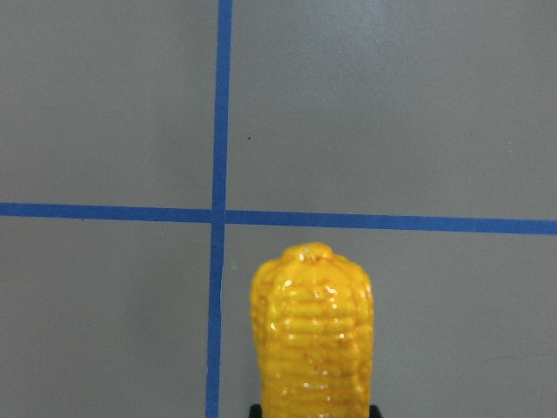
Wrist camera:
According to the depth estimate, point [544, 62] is 28 centimetres from the camera.
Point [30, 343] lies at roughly 31 centimetres from the camera.
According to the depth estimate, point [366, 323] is 14 centimetres from the camera.
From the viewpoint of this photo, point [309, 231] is 29 centimetres away.
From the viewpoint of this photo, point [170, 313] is 30 centimetres away.
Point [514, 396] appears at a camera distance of 29 centimetres.
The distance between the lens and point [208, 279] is 30 centimetres.
